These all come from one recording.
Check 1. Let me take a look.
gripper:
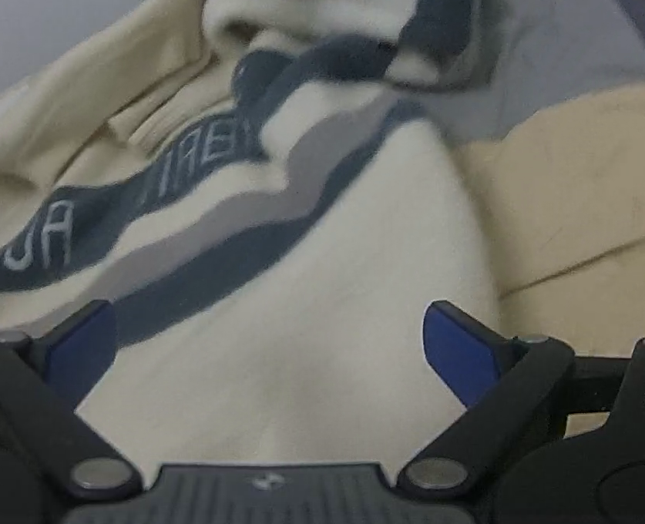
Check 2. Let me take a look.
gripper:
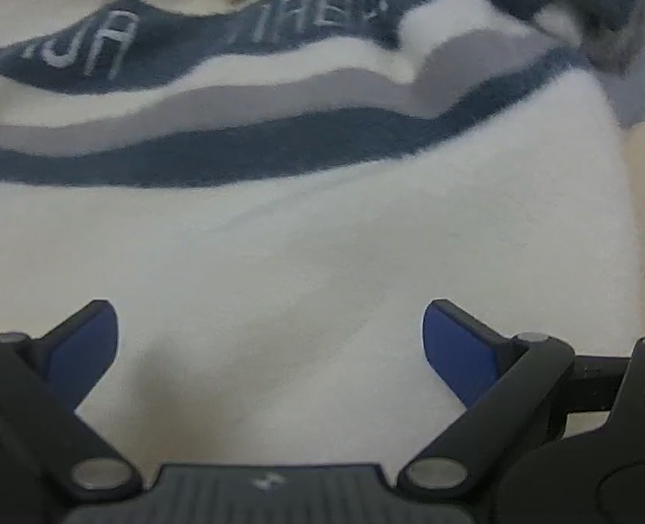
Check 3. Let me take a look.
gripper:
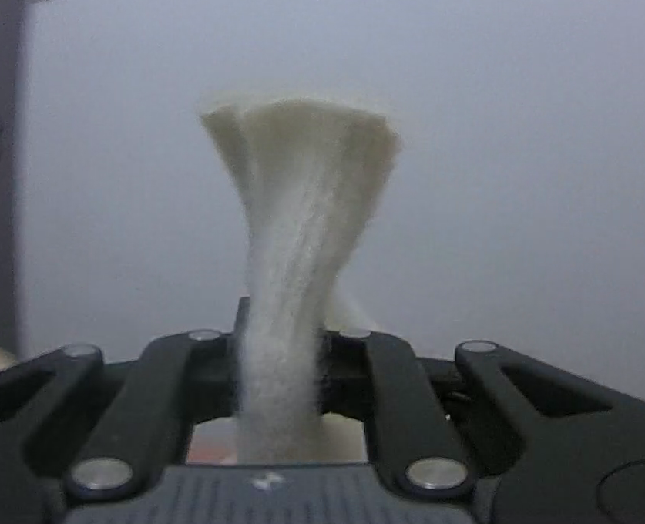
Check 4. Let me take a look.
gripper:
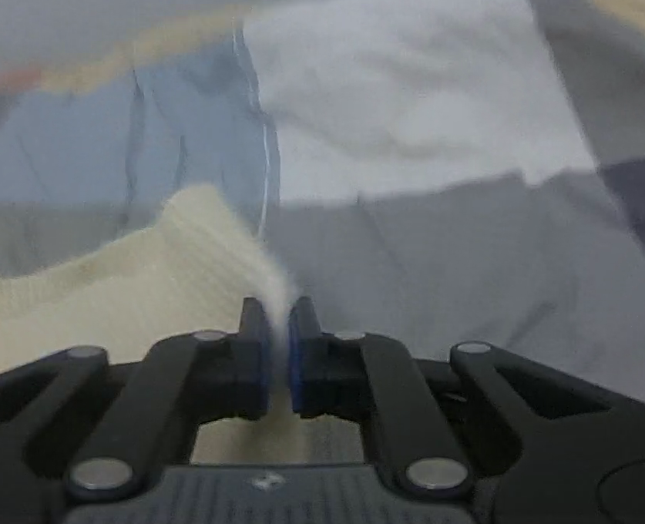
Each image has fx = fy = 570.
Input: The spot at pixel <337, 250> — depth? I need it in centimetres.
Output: 28.3
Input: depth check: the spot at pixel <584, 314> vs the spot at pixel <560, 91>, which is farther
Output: spot at pixel <560, 91>
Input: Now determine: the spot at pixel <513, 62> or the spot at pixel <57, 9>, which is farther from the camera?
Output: spot at pixel <57, 9>
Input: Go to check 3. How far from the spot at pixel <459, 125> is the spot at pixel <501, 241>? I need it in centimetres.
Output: 24.0
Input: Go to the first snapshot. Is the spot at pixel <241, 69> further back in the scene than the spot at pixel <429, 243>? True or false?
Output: True.
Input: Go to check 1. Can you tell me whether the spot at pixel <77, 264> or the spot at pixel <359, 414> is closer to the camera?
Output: spot at pixel <359, 414>
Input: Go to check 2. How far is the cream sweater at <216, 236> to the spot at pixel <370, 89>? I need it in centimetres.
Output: 10.5
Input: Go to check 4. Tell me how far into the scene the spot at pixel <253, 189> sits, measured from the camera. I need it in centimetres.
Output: 33.1
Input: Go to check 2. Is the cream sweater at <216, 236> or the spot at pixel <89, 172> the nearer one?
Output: cream sweater at <216, 236>
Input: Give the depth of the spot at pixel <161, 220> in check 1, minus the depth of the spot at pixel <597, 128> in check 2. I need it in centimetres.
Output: 12.7
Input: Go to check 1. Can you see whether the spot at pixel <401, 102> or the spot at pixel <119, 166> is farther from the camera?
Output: spot at pixel <119, 166>
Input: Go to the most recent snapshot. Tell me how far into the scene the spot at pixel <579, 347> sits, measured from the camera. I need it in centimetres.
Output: 23.3
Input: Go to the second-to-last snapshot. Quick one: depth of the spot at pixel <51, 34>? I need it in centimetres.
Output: 124.9
